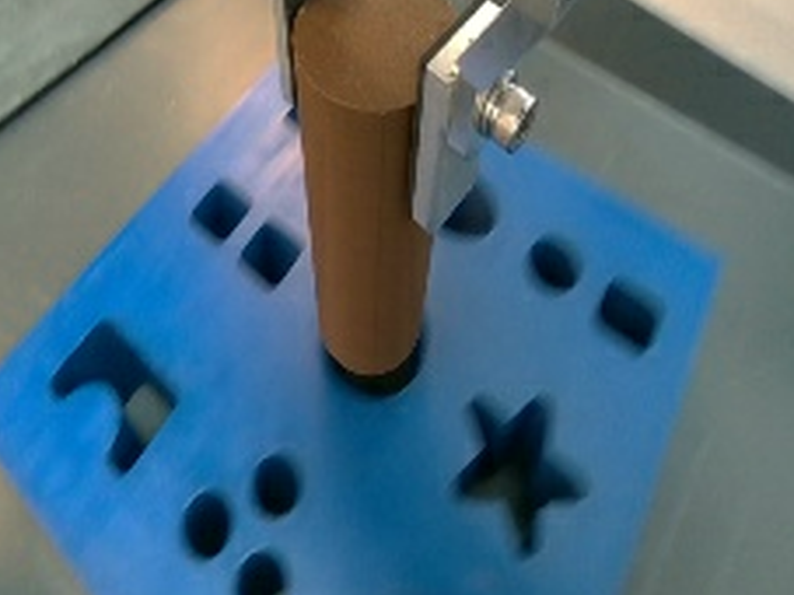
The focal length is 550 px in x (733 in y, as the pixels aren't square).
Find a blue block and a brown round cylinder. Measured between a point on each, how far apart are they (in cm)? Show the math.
Blue block: at (246, 516), depth ≈ 19.6 cm
Brown round cylinder: at (362, 43), depth ≈ 12.7 cm
Offset in the image plane ≈ 11.5 cm
Depth offset = 19.6 − 12.7 = 6.9 cm
Straight-line distance = √(offset in the image plane² + depth offset²) = √(11.5² + 6.9²) = 13.4 cm
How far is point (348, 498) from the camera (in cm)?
19.7
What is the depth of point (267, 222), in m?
0.257
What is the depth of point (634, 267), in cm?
23.5
